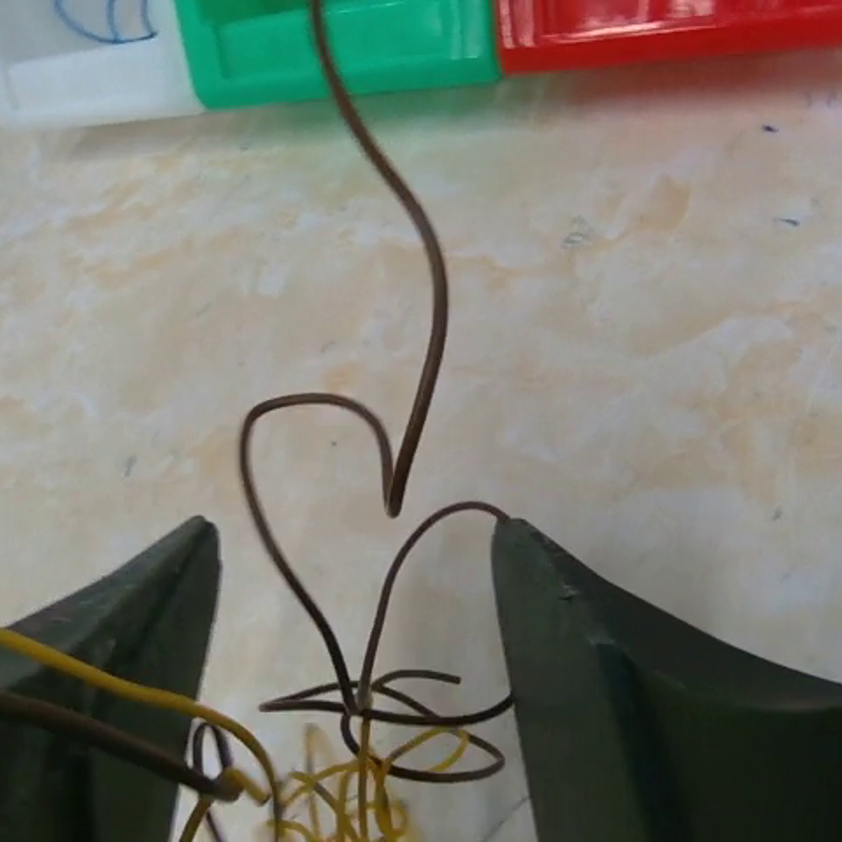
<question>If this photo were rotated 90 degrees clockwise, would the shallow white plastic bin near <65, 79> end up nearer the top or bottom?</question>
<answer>top</answer>
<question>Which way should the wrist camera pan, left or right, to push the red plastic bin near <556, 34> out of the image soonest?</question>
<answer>left</answer>
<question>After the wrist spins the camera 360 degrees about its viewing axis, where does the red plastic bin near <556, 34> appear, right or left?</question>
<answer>right</answer>
